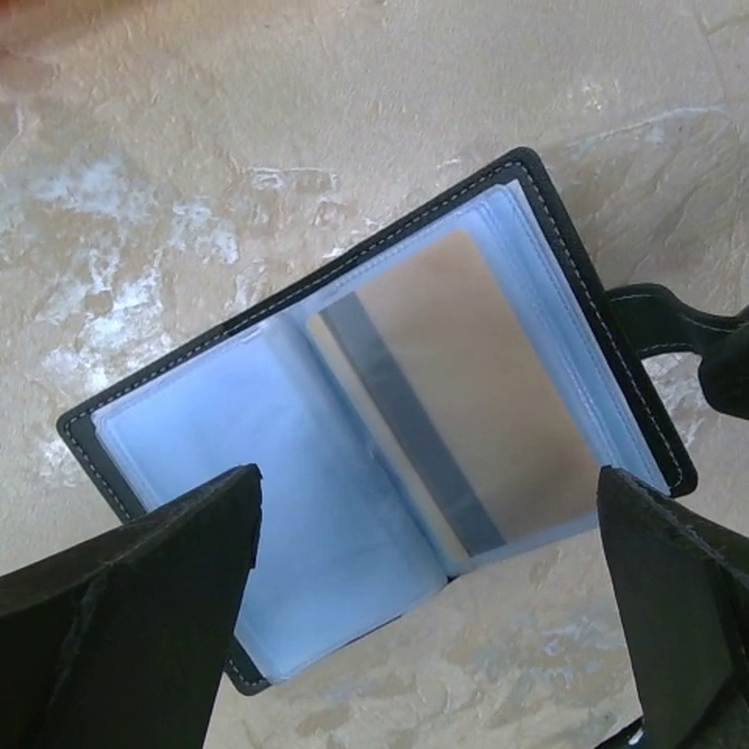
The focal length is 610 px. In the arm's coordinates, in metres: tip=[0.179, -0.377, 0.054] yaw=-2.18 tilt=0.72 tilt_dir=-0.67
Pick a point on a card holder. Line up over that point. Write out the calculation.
Card holder: pixel (428, 398)
Spot straight below the gripper: (426, 454)
Error right in the image ≈ 0.001 m
Error up in the image ≈ 0.016 m
Image right, in the arm's axes = (cos(yaw), sin(yaw)) = (cos(-2.18), sin(-2.18)) = (-0.572, -0.820)
Image up, in the arm's axes = (-sin(yaw), cos(yaw)) = (0.820, -0.572)
Move = error right × image right + error up × image up = 0.001 × (-0.572, -0.820) + 0.016 × (0.820, -0.572) = (0.013, -0.010) m
Target = tip + move = (0.179, -0.377) + (0.013, -0.010) = (0.192, -0.387) m
Length of the move = √(0.013² + (-0.010)²) = 0.016 m
Lined up before the move (within 0.02 m)? 0.016 < 0.02, so yes
